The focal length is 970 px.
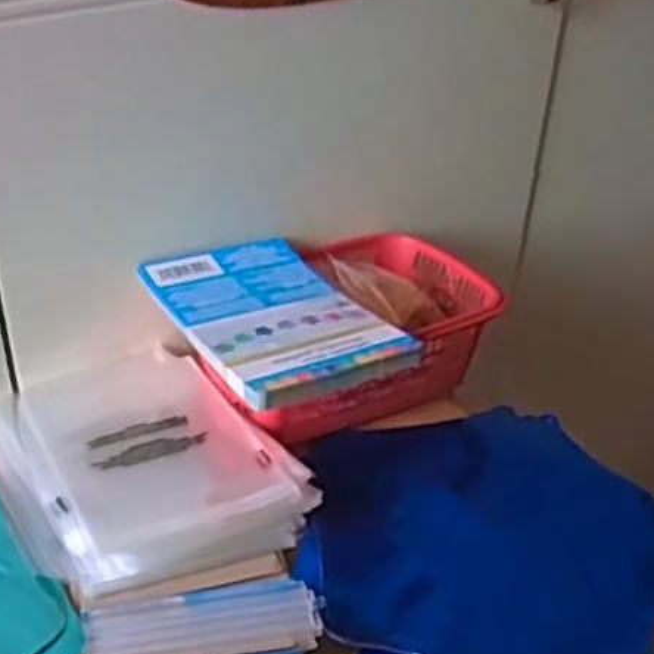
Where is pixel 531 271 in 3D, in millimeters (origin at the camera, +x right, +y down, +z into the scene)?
(346, -92, 1709)

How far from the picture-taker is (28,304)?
71.7 centimetres

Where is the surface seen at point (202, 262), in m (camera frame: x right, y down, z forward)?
(-0.090, -0.045, 0.696)

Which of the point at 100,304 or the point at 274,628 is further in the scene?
the point at 100,304

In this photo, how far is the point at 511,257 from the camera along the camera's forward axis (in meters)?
0.89

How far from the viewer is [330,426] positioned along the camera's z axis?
0.66 metres

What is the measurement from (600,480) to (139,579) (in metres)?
0.31

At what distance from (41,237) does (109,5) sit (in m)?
0.18

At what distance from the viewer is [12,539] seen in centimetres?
55.9

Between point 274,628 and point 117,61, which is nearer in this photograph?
point 274,628

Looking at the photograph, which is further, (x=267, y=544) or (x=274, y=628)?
(x=267, y=544)

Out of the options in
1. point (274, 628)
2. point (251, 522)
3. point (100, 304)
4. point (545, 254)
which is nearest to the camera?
point (274, 628)

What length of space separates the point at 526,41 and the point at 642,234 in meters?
0.83

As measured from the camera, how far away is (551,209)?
5.404ft

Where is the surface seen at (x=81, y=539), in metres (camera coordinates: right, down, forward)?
(-0.139, 0.121, 0.537)

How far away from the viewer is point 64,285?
2.405 ft

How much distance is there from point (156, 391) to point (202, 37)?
0.28 metres

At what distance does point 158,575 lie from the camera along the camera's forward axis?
1.774ft

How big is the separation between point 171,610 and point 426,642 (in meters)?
0.14

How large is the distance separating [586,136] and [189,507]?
1175 mm

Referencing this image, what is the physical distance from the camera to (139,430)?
63.5cm

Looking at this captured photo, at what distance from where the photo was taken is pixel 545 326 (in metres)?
1.71

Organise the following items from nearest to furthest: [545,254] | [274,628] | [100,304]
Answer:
[274,628]
[100,304]
[545,254]
